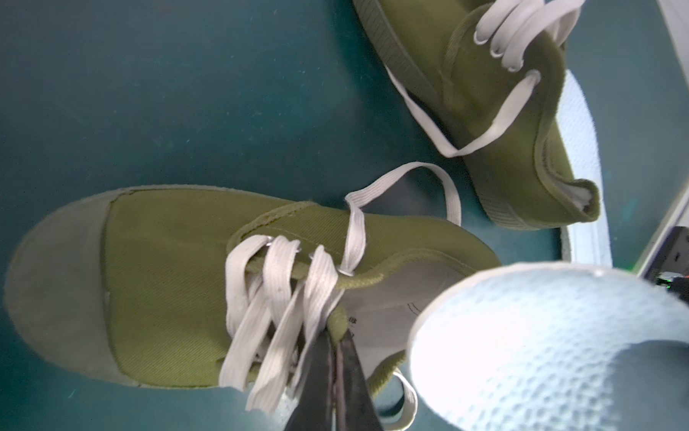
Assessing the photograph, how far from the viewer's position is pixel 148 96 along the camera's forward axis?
0.142 meters

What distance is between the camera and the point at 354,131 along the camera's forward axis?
0.626 ft

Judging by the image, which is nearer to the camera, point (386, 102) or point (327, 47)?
point (327, 47)

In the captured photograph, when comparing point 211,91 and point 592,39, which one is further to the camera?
point 592,39

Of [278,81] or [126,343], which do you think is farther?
[278,81]

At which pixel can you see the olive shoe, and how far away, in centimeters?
(160, 271), 11.8 centimeters

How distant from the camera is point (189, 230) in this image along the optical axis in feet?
0.404

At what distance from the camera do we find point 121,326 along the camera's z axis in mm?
117

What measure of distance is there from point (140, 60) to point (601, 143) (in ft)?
1.466

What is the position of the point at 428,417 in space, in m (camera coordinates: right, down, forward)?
(0.070, 0.158, 0.225)

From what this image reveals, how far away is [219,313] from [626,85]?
1.613 feet

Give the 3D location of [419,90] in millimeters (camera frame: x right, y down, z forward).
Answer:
(55, -86, 189)

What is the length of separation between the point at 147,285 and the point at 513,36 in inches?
8.53

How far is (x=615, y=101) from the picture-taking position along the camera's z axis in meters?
0.316

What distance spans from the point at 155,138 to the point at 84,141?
34mm

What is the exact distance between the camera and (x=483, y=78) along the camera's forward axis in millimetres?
156

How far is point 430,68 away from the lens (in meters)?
0.170

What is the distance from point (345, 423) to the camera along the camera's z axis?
62 millimetres
